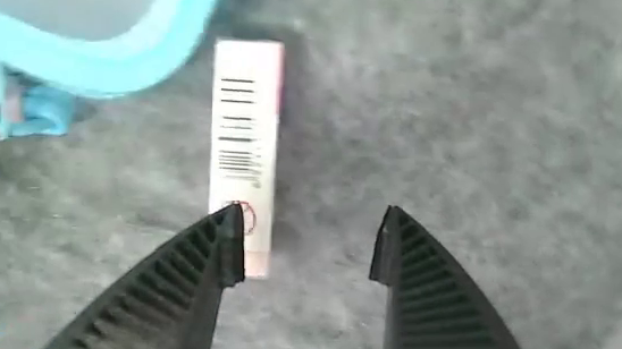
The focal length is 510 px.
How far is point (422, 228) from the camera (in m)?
0.120
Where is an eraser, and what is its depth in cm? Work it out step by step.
Location: (249, 135)
Edges: (210, 157), (275, 160)
Apparent size = √((275 − 210)² + (160 − 157)²) = 65 px
Real size ≈ 1.7 cm
Depth = focal length × real size ÷ apparent size = 510 × 1.7 ÷ 65 = 13.3 cm
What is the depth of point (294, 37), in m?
0.141
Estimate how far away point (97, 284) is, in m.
0.152
